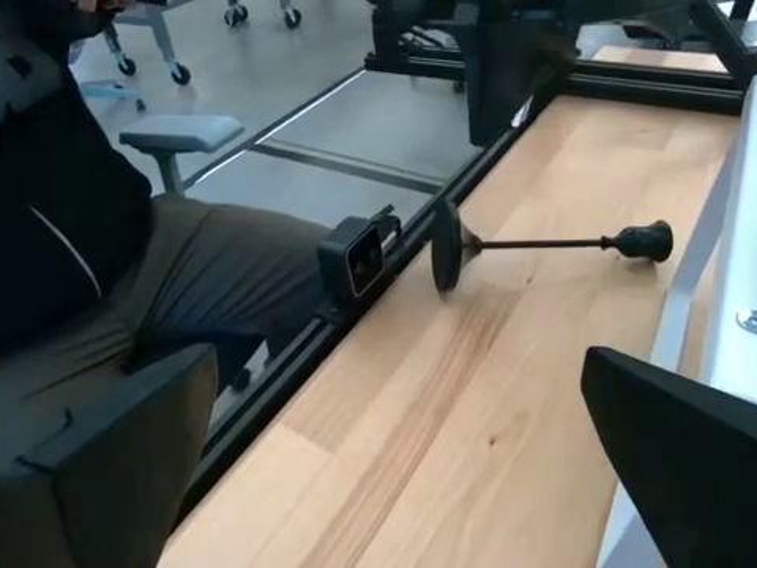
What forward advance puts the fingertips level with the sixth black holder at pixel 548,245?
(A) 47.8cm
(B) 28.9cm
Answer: (B)
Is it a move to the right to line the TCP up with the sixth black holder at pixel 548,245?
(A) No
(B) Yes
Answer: (B)
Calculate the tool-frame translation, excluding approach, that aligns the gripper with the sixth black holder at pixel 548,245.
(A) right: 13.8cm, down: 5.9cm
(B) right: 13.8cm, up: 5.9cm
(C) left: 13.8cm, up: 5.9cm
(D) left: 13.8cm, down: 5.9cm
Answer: (A)
